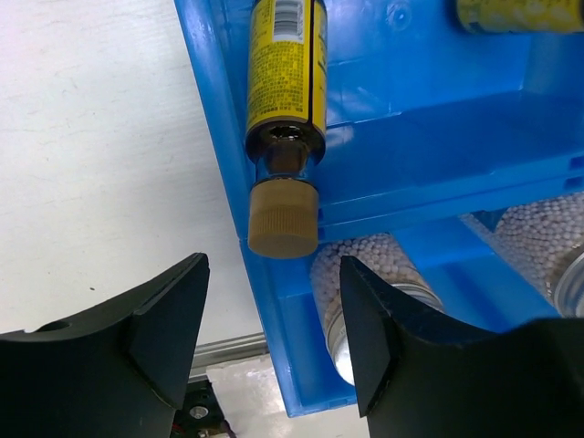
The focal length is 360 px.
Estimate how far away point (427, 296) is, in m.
0.163
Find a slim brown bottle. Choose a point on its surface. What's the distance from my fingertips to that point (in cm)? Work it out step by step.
Where the fingertips would meet: pixel (272, 262), depth ~ 14.9 cm
Slim brown bottle: pixel (286, 78), depth ~ 15.9 cm
Forward = object depth - fingertip depth = 15.9 - 14.9 = 1.0 cm
Right of the fingertips ~ 0.6 cm
Down from the fingertips ~ -8.1 cm
Straight-line distance = sqrt(forward**2 + right**2 + down**2) = sqrt(1.0**2 + 0.6**2 + (-8.1)**2) = 8.2 cm
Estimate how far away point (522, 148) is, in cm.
18.5
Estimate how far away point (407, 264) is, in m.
0.181
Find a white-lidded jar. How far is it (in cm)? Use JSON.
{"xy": [380, 251], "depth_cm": 18.4}
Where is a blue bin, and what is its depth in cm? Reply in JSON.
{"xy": [451, 122], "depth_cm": 23.2}
